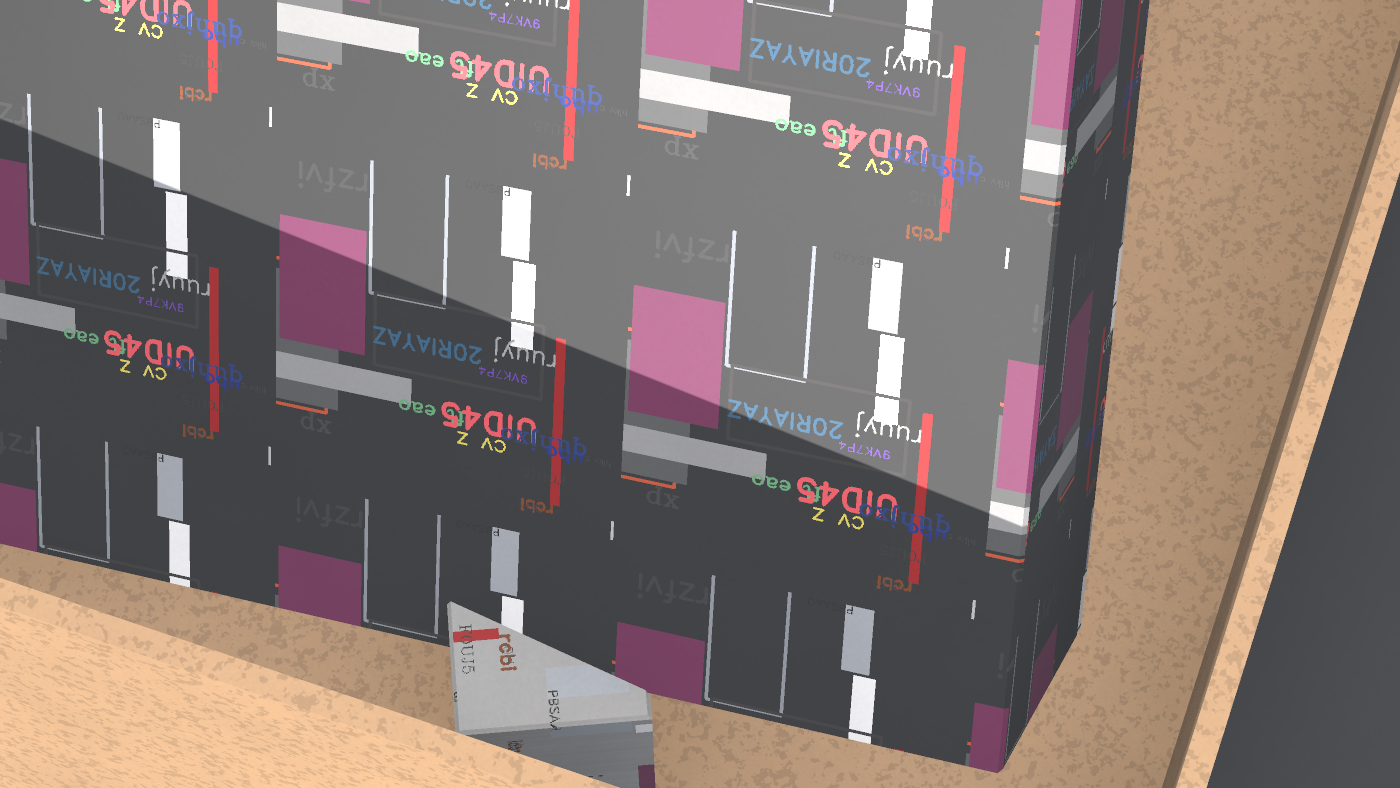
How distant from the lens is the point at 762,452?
28.77 inches

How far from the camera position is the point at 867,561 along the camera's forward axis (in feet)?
2.404

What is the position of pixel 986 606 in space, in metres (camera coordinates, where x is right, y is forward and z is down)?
(0.053, 0.728, 0.040)

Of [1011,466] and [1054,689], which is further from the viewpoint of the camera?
[1054,689]

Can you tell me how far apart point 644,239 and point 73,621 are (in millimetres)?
126

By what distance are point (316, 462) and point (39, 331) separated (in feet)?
0.204

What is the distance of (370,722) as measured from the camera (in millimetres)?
673

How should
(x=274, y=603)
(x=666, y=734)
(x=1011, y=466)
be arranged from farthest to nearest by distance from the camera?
(x=666, y=734) → (x=274, y=603) → (x=1011, y=466)

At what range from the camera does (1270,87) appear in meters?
0.905

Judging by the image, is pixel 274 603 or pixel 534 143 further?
pixel 274 603

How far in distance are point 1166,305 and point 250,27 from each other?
0.816 feet

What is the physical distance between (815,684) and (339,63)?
0.148 metres

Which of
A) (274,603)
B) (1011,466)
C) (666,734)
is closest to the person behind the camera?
(1011,466)

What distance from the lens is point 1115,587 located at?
859mm

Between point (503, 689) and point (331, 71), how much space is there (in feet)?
0.413

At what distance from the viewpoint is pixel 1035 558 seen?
2.401 feet

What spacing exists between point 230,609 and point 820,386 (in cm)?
19.2

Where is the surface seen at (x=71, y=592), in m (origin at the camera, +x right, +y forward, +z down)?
(-0.138, 0.859, 0.044)

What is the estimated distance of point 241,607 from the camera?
0.858 metres

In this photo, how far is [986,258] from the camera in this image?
0.698 metres

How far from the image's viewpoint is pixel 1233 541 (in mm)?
863

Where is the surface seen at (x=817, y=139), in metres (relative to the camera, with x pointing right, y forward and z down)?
(0.021, 0.700, -0.046)
